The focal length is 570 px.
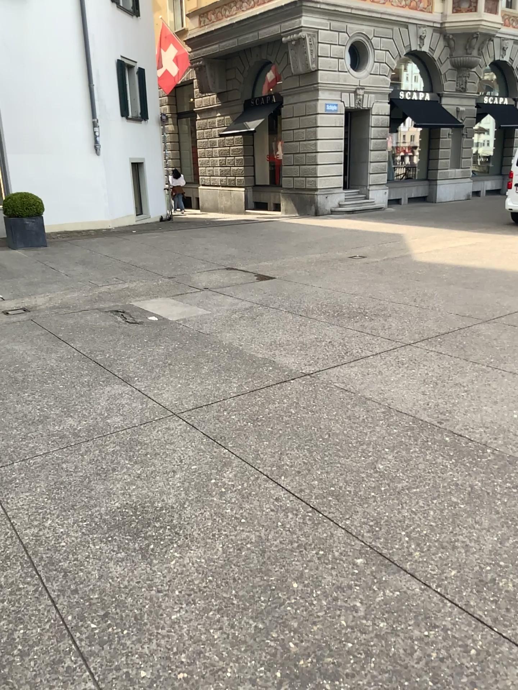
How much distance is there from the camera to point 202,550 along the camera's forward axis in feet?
7.54

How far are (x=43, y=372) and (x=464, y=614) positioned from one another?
3.43 metres

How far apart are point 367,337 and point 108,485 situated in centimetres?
280

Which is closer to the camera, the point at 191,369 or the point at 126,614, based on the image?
the point at 126,614

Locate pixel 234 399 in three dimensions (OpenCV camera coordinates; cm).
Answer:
(-15, 41, 378)

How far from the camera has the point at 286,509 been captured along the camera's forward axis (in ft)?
8.39

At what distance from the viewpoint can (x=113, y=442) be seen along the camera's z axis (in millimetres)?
3229

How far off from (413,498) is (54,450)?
191cm

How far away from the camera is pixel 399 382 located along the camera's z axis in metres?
3.94

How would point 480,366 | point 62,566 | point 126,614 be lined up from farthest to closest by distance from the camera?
point 480,366 → point 62,566 → point 126,614

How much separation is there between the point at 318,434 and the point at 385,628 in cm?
144

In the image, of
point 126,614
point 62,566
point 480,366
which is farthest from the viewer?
point 480,366

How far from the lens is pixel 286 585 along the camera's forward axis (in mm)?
2092

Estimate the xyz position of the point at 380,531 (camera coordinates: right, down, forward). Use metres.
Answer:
(0.51, 0.80, 2.38)

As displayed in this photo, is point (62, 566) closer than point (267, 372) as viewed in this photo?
Yes

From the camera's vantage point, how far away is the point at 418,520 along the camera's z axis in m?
2.44

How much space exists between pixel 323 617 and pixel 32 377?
3073 millimetres

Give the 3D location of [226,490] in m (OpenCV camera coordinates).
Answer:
(-0.15, 0.73, 2.72)

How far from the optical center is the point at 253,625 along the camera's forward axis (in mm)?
1911

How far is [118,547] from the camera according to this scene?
7.64 ft

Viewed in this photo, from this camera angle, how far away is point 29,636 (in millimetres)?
1905

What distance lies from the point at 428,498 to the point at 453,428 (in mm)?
775
